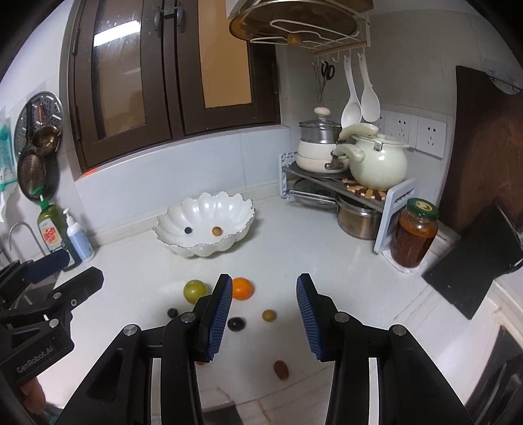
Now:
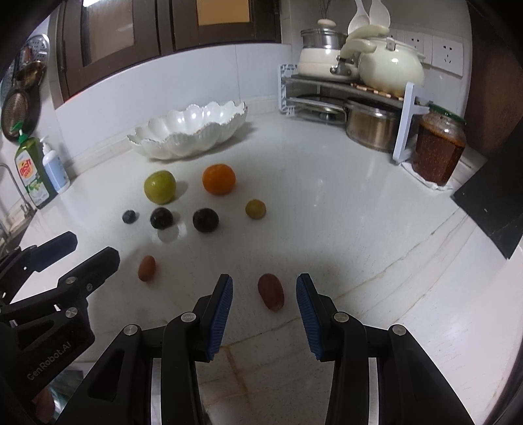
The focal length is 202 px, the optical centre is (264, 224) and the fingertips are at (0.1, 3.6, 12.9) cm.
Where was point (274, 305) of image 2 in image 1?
[284, 377]
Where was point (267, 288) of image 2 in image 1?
[279, 369]
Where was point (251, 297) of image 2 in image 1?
[269, 374]
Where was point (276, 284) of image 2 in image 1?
[284, 366]
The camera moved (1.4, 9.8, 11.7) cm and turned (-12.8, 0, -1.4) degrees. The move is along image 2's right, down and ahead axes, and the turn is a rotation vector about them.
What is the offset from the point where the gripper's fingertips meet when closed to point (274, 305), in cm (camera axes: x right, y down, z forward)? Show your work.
In image 1: (284, 377)
Lens distortion: too large to triangulate
Estimated depth ≈ 15.0 cm
Right of the camera ≈ 0.8 cm
Down from the camera ≈ 6.4 cm
From the fingertips = (right, down, depth) − fingertips = (0.8, 6.4, 15.0) − (0.1, 3.6, 12.9) = (0.7, 2.8, 2.1) cm
Between the fingers? no
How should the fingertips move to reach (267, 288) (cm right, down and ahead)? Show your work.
In image 1: (279, 369)
Lens distortion: too large to triangulate
Estimated depth ≈ 15.6 cm
Right of the camera ≈ 0.2 cm
Down from the camera ≈ 5.1 cm
From the fingertips = (right, down, depth) − fingertips = (0.2, 5.1, 15.6) − (0.1, 3.6, 12.9) = (0.1, 1.5, 2.7) cm
Between the fingers? no
